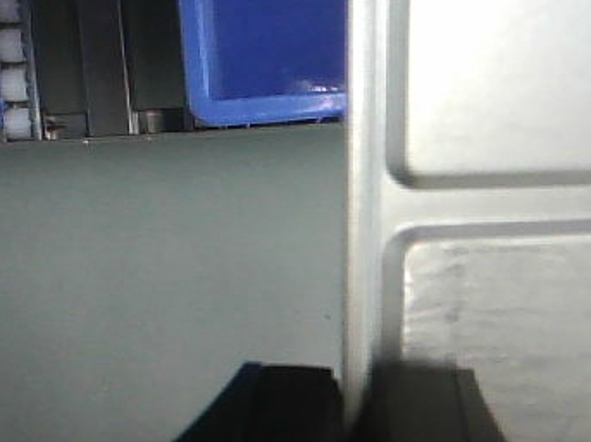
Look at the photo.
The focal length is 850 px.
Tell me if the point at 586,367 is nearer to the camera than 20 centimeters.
yes
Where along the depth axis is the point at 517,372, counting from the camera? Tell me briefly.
Its depth is about 13.3 centimeters.
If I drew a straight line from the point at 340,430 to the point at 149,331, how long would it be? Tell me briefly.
They're about 85.1 centimeters apart.
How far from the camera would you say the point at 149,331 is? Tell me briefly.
Looks like 93.3 centimeters.
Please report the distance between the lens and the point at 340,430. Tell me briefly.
10.3 centimeters from the camera.
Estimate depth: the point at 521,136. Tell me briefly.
Close to 12.6 centimeters.
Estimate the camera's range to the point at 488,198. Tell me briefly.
It's 12.7 centimeters away.
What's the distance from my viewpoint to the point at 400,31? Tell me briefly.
The depth is 11.9 centimeters.
